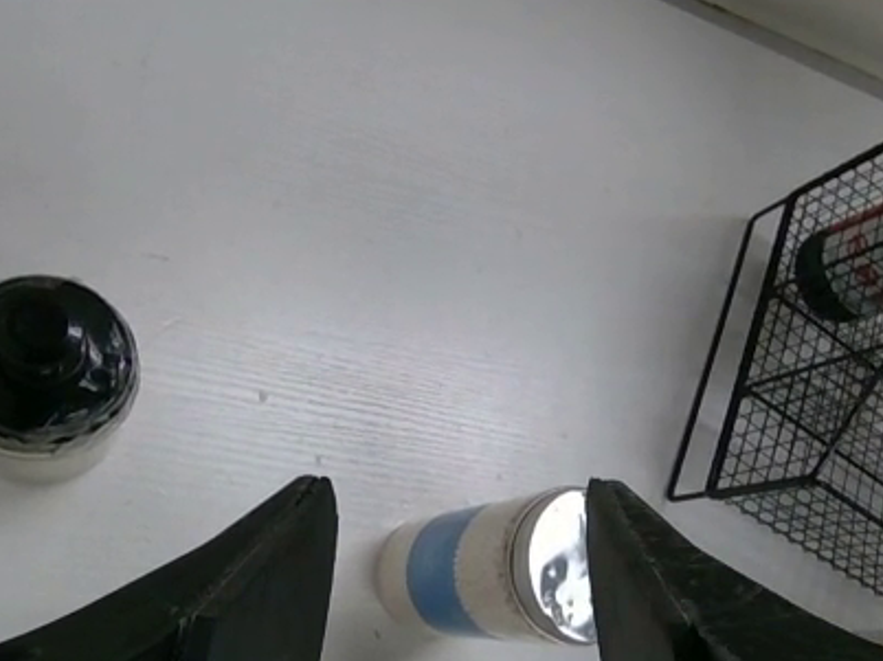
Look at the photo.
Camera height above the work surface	16.2 inches.
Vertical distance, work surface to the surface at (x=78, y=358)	4.6 inches.
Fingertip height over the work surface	10.9 inches.
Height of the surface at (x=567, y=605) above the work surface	5.8 inches.
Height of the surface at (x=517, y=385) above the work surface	0.0 inches.
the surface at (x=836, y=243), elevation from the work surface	3.0 inches.
